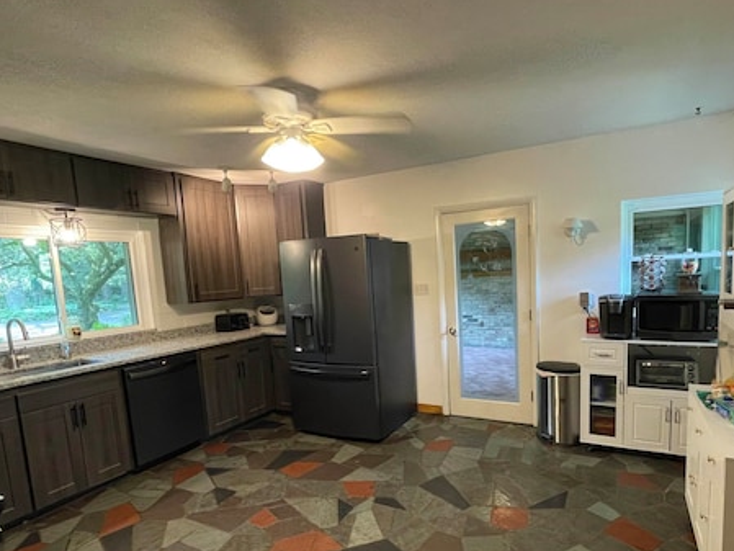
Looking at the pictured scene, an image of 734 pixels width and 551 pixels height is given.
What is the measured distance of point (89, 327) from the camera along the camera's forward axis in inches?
158

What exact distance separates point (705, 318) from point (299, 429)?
3501mm

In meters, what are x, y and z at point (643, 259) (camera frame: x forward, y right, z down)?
(3.38, 2.29, -0.12)

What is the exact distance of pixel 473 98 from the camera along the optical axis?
8.73 ft

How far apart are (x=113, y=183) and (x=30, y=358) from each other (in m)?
1.52

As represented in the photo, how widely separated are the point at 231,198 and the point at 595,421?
4.09 m

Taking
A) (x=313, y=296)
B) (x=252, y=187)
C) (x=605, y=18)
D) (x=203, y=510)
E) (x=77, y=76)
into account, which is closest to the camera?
(x=605, y=18)

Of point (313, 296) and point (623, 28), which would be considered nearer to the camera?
point (623, 28)

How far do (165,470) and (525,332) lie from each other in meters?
3.30

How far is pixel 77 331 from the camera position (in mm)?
3810

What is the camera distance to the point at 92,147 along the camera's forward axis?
11.4ft

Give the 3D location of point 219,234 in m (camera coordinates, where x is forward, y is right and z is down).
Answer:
(4.67, -1.48, -0.38)

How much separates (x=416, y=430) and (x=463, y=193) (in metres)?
2.28

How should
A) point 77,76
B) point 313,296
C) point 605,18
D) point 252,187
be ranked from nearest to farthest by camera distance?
point 605,18, point 77,76, point 313,296, point 252,187

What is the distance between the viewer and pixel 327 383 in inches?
154

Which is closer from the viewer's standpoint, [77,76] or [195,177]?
[77,76]

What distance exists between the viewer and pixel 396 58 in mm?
2135

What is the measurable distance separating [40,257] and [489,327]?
12.7 ft

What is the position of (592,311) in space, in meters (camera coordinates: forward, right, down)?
(3.47, 1.92, 0.31)

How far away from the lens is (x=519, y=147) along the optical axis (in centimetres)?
377

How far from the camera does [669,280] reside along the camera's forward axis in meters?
3.28

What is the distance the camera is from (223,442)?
159 inches

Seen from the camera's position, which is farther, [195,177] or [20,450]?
[195,177]
